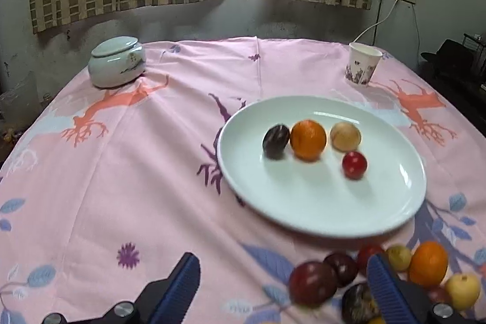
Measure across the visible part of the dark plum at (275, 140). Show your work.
True span ≈ 4.4 cm
Opposite edges: (269, 159), (281, 124)
Span in pixels = √((281 − 269)² + (159 − 124)²) = 37 px
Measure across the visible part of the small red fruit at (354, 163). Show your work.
True span ≈ 3.4 cm
Opposite edges: (349, 179), (358, 152)
Span in pixels = √((358 − 349)² + (179 − 152)²) = 28 px
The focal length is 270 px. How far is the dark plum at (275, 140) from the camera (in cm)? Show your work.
Distance from the camera = focal length × true span ÷ span in pixels = 270 × 4.4 ÷ 37 = 32.1 cm
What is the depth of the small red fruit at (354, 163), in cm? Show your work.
Distance from the camera = focal length × true span ÷ span in pixels = 270 × 3.4 ÷ 28 = 32.8 cm
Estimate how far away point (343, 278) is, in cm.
21.9
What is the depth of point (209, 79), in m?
0.494
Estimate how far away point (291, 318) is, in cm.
20.3
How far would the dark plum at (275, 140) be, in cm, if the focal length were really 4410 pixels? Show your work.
Distance from the camera = focal length × true span ÷ span in pixels = 4410 × 4.4 ÷ 37 = 524.4 cm
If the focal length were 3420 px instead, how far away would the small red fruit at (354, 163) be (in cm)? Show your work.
Distance from the camera = focal length × true span ÷ span in pixels = 3420 × 3.4 ÷ 28 = 415.3 cm
